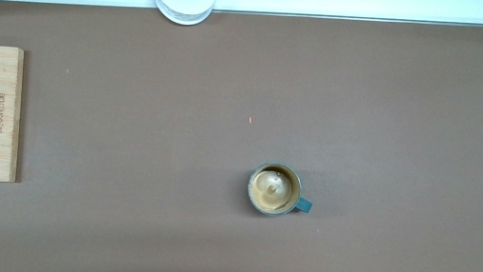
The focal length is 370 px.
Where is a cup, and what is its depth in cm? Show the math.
Location: (273, 186)
Edge pixels: (247, 191), (299, 186)
Apparent size = √((299 − 247)² + (191 − 186)²) = 52 px
Actual size ≈ 9.1 cm
Depth = focal length × actual size ÷ apparent size = 370 × 9.1 ÷ 52 = 64.8 cm
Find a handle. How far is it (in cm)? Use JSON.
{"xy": [303, 204], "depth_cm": 63.6}
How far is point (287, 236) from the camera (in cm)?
65.9
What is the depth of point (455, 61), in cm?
66.4
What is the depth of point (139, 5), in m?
0.66
